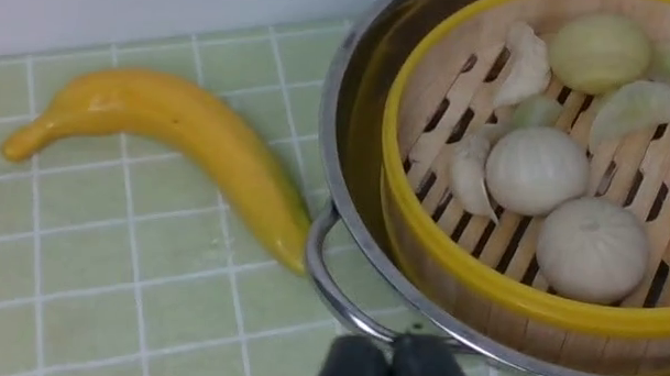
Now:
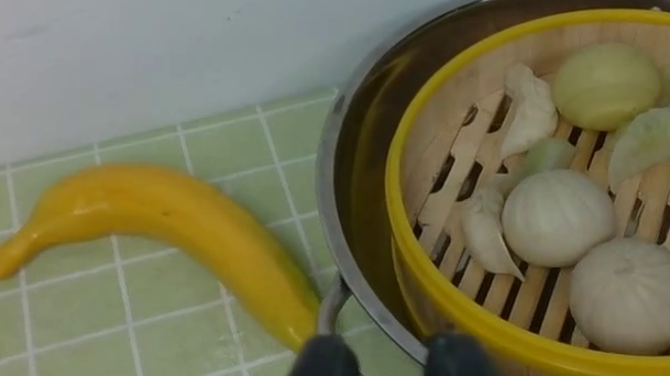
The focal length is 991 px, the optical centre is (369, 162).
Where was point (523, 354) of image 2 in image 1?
[487, 291]
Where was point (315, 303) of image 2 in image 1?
[304, 222]
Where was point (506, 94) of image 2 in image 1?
[506, 47]
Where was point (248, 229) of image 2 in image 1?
[249, 144]
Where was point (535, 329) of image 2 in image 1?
[502, 268]
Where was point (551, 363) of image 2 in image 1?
[512, 301]
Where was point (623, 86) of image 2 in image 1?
[615, 56]
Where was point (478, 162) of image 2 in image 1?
[470, 108]
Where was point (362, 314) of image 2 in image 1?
[347, 237]
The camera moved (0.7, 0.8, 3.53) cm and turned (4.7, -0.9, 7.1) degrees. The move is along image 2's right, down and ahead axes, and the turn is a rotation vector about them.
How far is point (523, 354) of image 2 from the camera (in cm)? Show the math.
In image 1: (487, 291)
Lens distortion: small
With the camera's turn undone = (487, 291) rotated by (-4.7, 0.9, -7.1) degrees = (525, 358)
Shift in y = 358 − 354 = 4 px, too small to triangulate
Depth ≈ 39.4 cm
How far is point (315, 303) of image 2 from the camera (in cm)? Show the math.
In image 1: (304, 222)
Lens distortion: small
With the camera's turn undone = (304, 222) rotated by (-4.7, 0.9, -7.1) degrees = (332, 311)
Shift in x = 332 − 315 = 17 px
Pixels from centre = 332 − 369 = -37 px
Depth = (focal length × move right − pixels from centre × move ahead) / shift = (991 × 0.7 − (-37) × 3.53) / 17 = (693.7 − (-130.61)) / 17 = 824.31 / 17 = 48.5 cm
